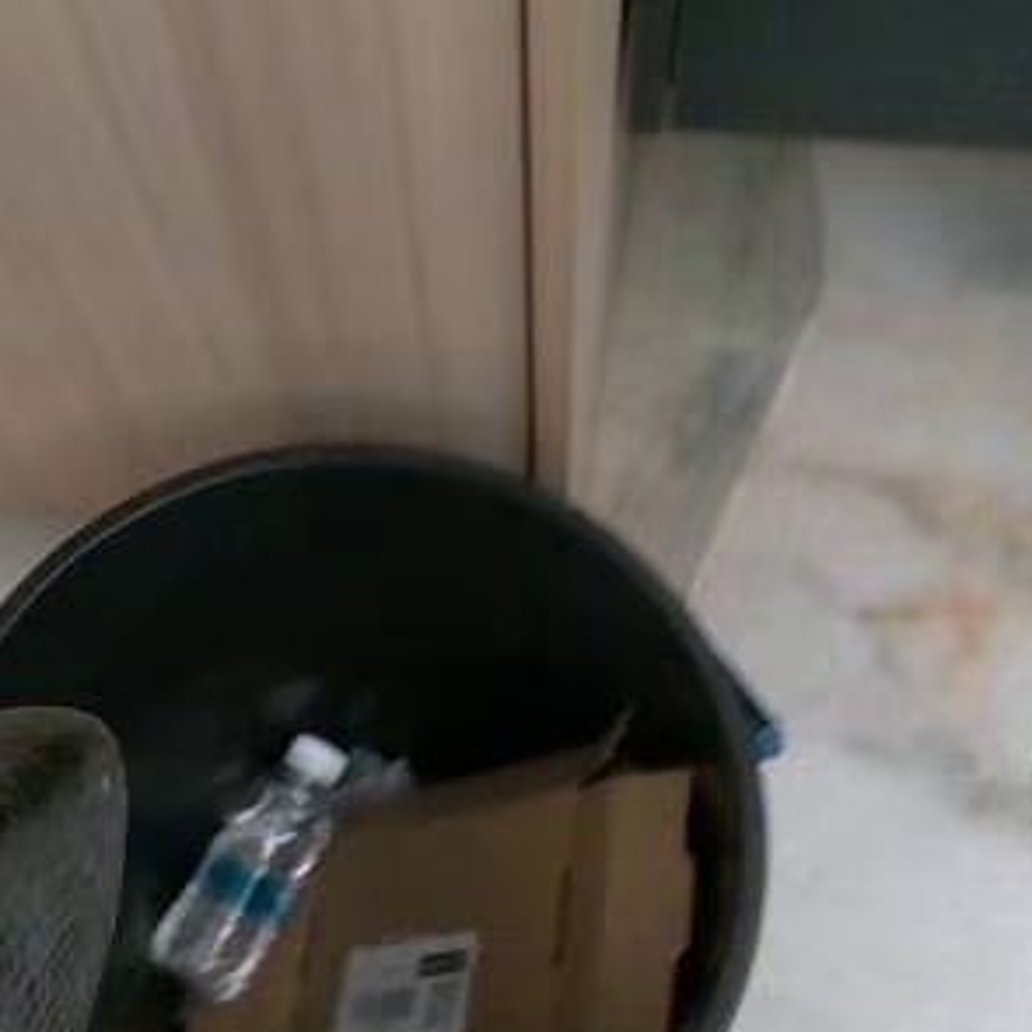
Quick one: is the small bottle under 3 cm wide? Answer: no
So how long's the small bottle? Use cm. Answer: 13.1 cm
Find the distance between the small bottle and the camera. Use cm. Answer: 67.7 cm
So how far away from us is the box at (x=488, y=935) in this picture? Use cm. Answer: 57.6 cm
